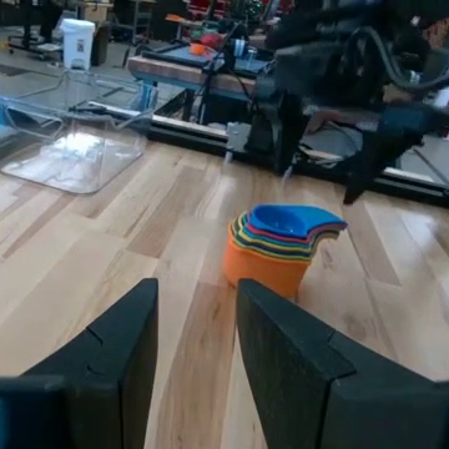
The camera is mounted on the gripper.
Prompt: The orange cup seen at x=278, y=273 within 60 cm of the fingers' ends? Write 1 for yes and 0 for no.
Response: 1

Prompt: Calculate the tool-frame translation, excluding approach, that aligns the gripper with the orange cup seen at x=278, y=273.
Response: 9.2 cm to the right, 10.9 cm down

